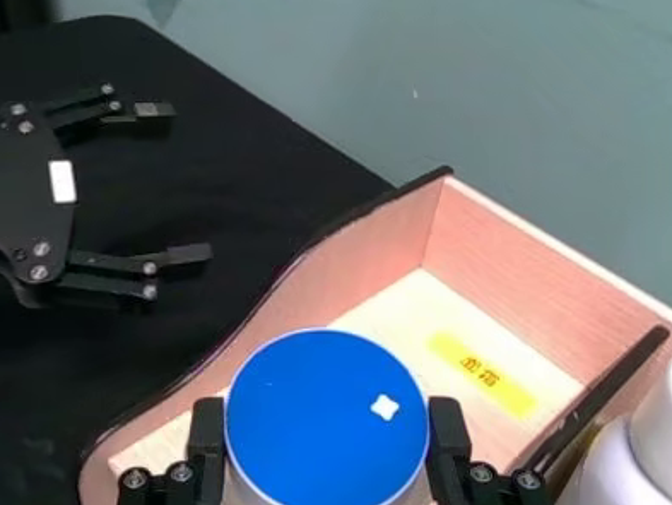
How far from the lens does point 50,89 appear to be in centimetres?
59.4

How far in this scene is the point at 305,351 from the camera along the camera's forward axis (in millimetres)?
164

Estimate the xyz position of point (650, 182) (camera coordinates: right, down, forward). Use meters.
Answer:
(0.181, -0.041, 0.395)

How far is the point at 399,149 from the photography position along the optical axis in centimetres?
52.8

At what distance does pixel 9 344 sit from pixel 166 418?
0.173m

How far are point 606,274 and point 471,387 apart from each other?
7.0 centimetres

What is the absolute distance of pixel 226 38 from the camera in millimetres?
632

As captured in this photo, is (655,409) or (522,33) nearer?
(655,409)

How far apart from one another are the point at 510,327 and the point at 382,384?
16.4 centimetres

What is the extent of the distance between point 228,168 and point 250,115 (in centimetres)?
8.8

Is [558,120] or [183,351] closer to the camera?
[183,351]

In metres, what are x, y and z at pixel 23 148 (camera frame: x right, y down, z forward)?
(-0.130, -0.043, 0.270)

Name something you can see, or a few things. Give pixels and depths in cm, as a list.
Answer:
- blue-lidded jar [327,435]: 15.2 cm

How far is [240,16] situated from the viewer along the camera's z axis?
1.978 ft

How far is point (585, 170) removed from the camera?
16.58 inches

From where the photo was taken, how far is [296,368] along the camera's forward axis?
16.1cm

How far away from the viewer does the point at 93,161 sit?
51.5 cm

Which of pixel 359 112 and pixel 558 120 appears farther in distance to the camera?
pixel 359 112
